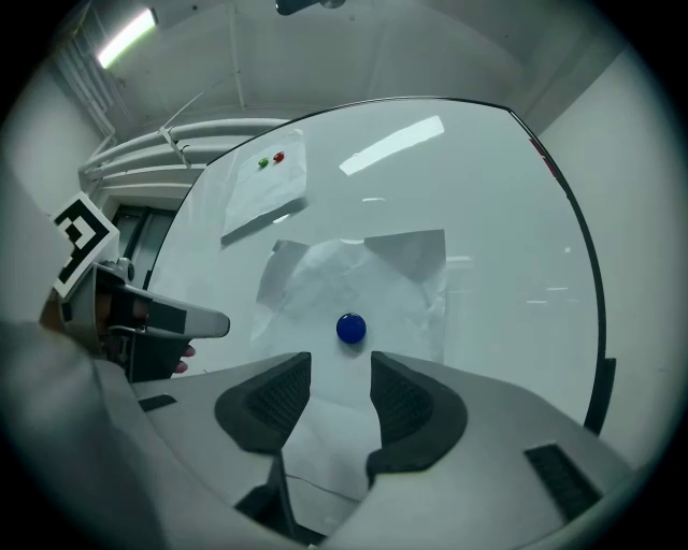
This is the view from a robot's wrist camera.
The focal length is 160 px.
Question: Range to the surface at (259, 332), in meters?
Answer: 0.186 m.

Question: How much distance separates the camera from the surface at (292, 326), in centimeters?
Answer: 17.6 cm.

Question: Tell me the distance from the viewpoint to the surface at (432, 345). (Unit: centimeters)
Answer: 13.1 cm.

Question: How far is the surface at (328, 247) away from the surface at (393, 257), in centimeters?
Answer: 7.9 cm.

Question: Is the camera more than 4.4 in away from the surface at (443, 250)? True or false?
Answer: True.

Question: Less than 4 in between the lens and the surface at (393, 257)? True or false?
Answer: False.

